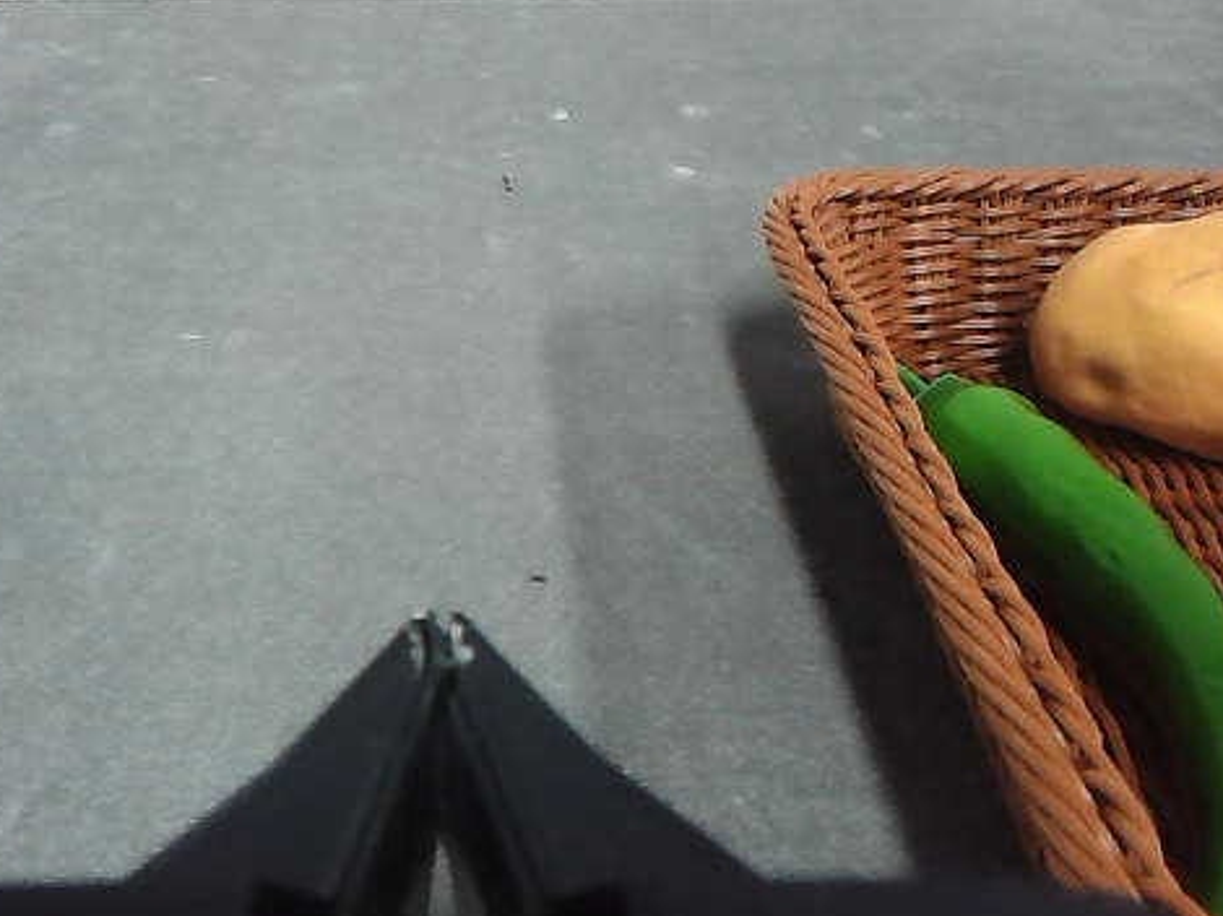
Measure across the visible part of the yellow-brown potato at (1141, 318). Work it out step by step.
True size ≈ 5.5 cm
Edge pixels: (1141, 225), (1141, 430)
Size in the image = 430 − 225 = 205 px
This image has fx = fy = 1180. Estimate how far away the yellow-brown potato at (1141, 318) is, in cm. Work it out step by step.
Depth = focal length × true size ÷ size in the image = 1180 × 5.5 ÷ 205 = 31.7 cm
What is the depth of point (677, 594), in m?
0.297
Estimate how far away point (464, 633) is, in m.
0.128
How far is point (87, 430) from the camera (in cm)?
35.5
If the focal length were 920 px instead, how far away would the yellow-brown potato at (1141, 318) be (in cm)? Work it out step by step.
Depth = focal length × true size ÷ size in the image = 920 × 5.5 ÷ 205 = 24.7 cm
